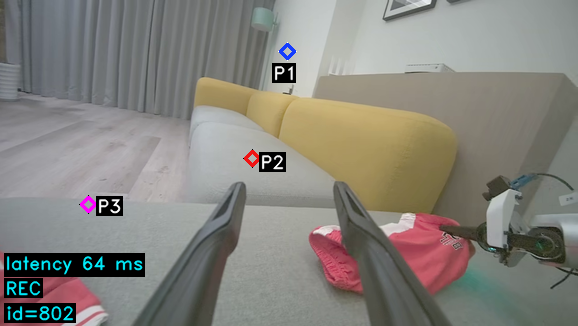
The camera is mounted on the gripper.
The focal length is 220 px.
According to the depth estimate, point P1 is 2.63 metres from the camera.
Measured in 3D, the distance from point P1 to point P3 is 2.76 metres.
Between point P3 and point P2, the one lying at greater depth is point P2.
